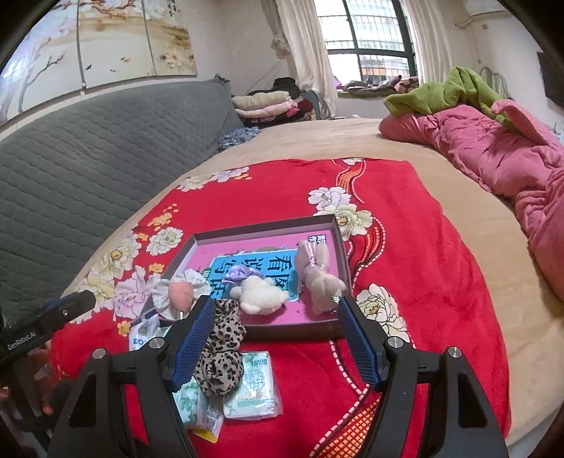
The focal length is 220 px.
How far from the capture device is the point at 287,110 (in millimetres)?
1637

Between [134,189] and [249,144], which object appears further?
[249,144]

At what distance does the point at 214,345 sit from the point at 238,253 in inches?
8.99

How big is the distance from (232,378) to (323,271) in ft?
0.512

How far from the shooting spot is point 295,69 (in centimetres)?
208.2

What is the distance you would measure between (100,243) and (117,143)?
16.36 inches

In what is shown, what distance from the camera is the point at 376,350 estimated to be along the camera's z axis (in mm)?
68

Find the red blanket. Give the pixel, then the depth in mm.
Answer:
(405, 246), 318 mm

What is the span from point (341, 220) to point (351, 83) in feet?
9.489

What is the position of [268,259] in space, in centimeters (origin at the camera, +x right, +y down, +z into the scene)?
(-1.7, 3.0, 37.1)

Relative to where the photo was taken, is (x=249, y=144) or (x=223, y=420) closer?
(x=223, y=420)

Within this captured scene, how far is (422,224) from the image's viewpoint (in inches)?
13.61

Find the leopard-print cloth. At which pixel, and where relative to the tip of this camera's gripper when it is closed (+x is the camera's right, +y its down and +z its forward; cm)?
[220,352], offset (-5.6, 6.8, 5.3)

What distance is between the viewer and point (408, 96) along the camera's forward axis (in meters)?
0.676

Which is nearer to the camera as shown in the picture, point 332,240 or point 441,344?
point 441,344

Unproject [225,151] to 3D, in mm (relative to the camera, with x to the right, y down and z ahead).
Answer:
(-313, -535, 1194)

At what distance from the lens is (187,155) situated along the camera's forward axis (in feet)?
3.462

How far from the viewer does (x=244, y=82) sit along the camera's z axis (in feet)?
7.047

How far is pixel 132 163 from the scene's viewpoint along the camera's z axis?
0.716 metres

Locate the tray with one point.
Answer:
(268, 224)
